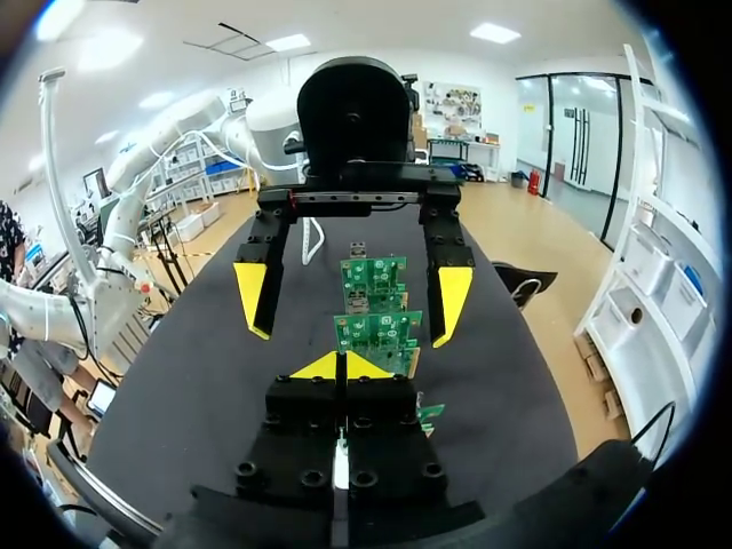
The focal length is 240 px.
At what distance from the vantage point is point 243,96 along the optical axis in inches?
122.66

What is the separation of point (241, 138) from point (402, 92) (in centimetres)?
38.2

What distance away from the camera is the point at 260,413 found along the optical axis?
0.239 metres

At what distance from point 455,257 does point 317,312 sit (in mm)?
300

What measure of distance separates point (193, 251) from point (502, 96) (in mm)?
5341

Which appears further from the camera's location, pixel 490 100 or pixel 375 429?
pixel 490 100

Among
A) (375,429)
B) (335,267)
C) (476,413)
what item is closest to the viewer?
(375,429)

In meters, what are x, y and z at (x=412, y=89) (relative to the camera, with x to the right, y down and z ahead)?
(0.571, -1.655, 1.755)

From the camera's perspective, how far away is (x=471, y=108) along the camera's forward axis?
3.061m

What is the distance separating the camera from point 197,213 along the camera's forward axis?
2.901 m

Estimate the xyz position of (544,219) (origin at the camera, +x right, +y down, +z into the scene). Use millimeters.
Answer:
(2470, -613, 2300)

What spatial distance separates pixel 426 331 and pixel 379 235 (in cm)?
31.6

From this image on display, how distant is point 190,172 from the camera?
4016mm

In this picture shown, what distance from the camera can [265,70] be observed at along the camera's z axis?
112.17 inches

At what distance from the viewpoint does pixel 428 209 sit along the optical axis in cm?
13.9

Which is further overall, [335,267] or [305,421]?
[335,267]

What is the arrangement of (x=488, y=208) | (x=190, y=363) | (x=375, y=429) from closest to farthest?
(x=375, y=429)
(x=190, y=363)
(x=488, y=208)

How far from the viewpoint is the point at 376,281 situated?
0.246 meters

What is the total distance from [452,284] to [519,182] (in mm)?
4607

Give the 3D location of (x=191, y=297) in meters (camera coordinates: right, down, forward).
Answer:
(-0.344, 0.067, 0.437)

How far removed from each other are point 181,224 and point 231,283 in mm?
3015

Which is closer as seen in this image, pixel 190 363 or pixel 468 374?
pixel 468 374

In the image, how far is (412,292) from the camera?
0.409m
